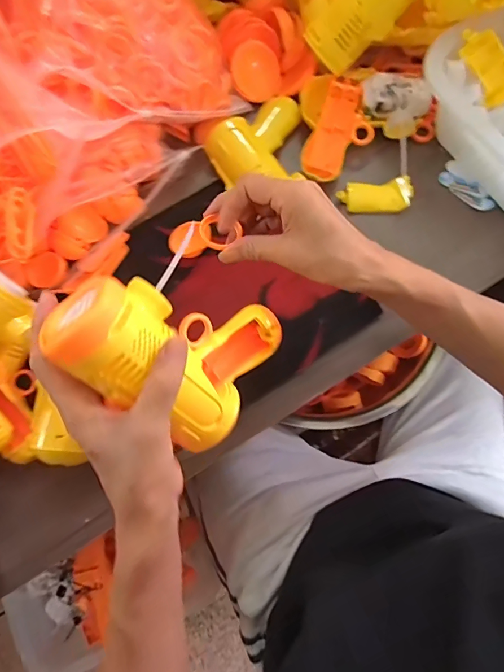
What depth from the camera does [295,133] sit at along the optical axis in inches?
17.72

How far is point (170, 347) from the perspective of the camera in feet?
0.767

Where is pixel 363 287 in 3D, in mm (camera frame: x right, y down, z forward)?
(81, -35, 289)

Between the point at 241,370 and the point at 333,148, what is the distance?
0.910 feet

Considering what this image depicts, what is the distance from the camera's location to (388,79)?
1.402 ft

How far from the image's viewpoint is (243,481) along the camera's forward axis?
19.42 inches

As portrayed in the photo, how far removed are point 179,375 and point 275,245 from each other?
0.128 metres

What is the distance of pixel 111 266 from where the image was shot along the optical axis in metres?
0.421

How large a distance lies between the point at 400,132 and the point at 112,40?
0.997 feet

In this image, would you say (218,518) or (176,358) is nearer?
(176,358)

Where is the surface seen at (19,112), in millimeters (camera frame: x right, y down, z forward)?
(-191, -184, 318)

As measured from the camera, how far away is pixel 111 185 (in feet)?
1.354

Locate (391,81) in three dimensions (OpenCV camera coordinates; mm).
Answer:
(153, -280, 427)

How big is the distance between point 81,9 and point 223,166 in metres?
0.186

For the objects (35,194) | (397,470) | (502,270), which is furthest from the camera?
(397,470)

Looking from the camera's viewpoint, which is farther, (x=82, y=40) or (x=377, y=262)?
(x=82, y=40)

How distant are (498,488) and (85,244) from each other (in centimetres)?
54.7

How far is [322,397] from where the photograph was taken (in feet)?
2.004

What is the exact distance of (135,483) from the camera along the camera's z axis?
0.765 ft

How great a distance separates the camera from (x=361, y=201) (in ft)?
1.420

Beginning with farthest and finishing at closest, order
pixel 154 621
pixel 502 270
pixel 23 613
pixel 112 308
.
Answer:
pixel 23 613 → pixel 502 270 → pixel 154 621 → pixel 112 308

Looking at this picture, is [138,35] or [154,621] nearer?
[154,621]

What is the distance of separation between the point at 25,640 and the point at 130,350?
57.4 centimetres
